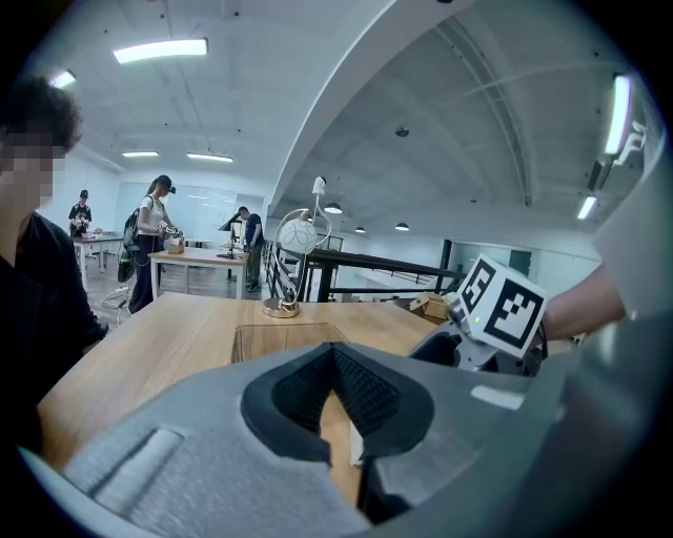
Query: Distance of the point at (264, 203) from the lens?
A) 1.5 m
B) 0.9 m
C) 4.7 m
D) 2.7 m
Result: C)
Query: Depth of the point at (434, 249) from the viewer?
A) 5.8 m
B) 4.0 m
Result: A)
Query: Figure out the depth difference between the point at (238, 205) and the closer point at (429, 145)
A) 10.8 m
B) 3.2 m
C) 5.9 m
D) 1.7 m
Result: D)
